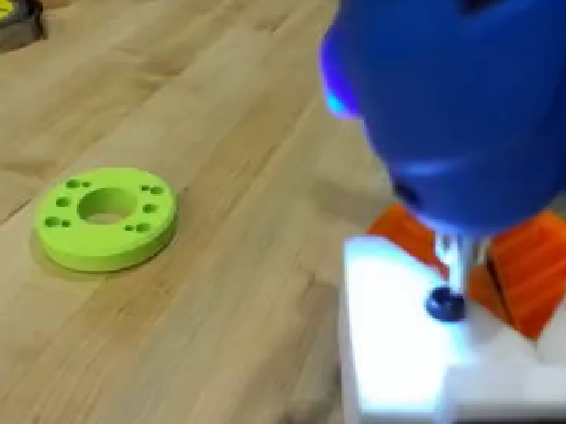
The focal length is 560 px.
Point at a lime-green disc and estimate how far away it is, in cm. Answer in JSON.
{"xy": [105, 216], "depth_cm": 39.0}
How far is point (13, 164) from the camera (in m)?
0.43
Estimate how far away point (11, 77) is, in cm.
52.6
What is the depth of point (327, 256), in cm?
38.3
